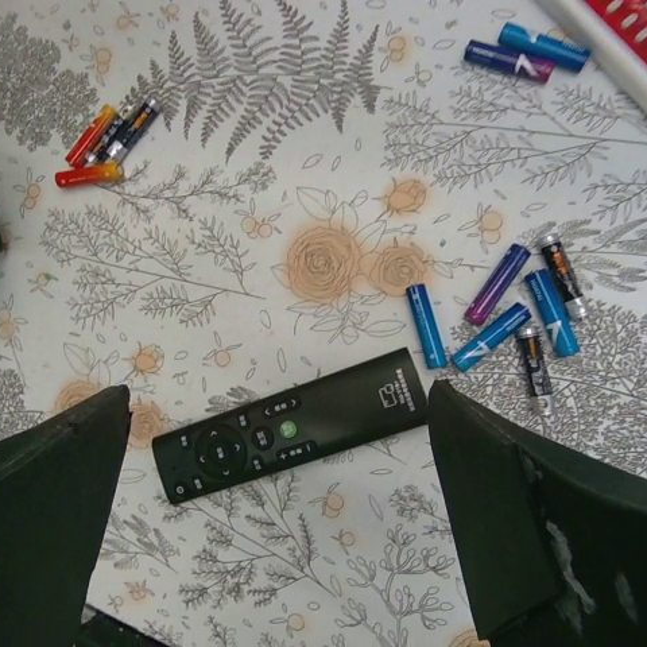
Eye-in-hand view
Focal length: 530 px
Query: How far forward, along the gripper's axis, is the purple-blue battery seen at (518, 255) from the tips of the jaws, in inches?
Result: approx. 4.3 in
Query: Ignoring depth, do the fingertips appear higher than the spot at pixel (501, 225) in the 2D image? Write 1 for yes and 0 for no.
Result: 0
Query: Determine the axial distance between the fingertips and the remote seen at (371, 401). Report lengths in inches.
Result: approx. 2.4 in
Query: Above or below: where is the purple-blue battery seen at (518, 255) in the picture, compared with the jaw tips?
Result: above
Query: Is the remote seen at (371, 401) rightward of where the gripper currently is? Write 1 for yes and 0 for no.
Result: 1
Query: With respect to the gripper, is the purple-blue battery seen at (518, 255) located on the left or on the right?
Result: right
